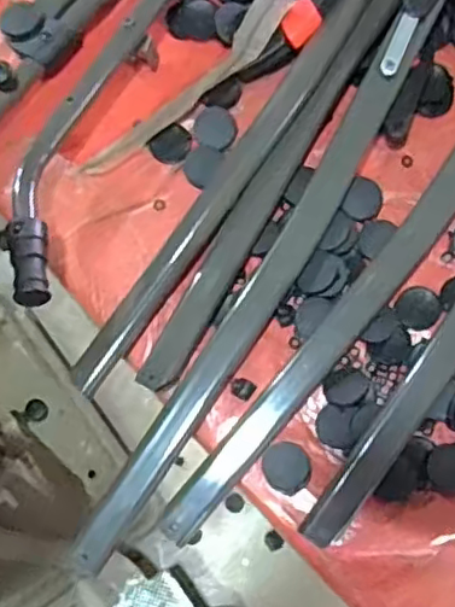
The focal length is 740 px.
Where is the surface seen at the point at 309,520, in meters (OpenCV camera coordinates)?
(0.059, 0.157, 0.520)

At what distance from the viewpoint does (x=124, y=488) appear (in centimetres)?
53.6

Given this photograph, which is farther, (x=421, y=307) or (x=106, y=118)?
(x=106, y=118)

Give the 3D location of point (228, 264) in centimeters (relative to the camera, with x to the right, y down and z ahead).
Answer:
(0.1, -2.9, 58.1)

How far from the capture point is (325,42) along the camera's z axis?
62.2 centimetres

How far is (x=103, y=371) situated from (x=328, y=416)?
0.573ft

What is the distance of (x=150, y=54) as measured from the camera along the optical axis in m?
0.645

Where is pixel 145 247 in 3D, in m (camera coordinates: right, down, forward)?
(-0.066, -0.044, 0.605)

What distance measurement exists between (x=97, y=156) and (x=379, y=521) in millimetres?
370

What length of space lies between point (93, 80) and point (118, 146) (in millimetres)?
54

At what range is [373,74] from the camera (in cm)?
58.9

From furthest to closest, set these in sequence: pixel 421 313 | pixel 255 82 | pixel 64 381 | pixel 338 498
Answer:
1. pixel 64 381
2. pixel 255 82
3. pixel 421 313
4. pixel 338 498

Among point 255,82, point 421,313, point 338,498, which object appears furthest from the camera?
point 255,82

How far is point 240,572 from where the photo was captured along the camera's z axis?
1.295 metres

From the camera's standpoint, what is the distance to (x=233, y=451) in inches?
21.78

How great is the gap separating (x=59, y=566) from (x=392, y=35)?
1.053 meters

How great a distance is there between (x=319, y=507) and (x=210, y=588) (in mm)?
847

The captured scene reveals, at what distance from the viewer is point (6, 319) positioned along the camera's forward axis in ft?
4.462

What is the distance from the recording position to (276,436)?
0.552m

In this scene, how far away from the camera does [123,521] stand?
533 mm

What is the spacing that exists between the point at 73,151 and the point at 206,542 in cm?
87.8

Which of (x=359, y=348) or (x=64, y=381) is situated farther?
(x=64, y=381)

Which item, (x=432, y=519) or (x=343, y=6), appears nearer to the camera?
(x=432, y=519)
